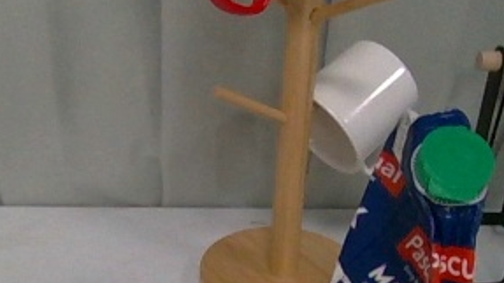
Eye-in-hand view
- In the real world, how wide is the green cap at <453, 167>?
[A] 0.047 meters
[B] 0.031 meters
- [B]
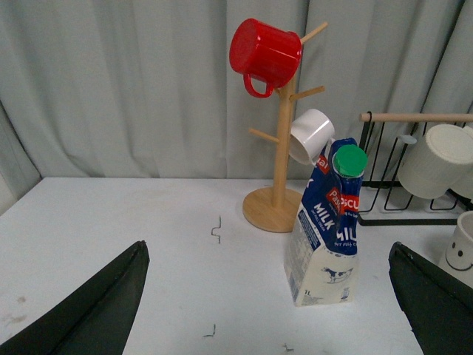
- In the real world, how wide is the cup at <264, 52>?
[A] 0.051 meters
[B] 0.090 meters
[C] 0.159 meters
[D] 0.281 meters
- [B]
